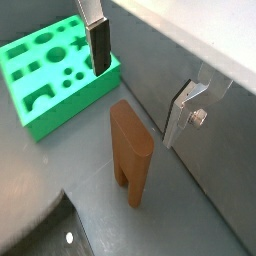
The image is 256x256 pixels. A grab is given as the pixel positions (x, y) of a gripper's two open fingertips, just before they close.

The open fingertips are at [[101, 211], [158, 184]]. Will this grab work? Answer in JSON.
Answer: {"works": false, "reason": "slips"}

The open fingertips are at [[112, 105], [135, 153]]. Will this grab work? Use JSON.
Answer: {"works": false, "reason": "finger_hits_object"}

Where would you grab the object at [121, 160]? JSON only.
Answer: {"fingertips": [[105, 157], [152, 131]]}

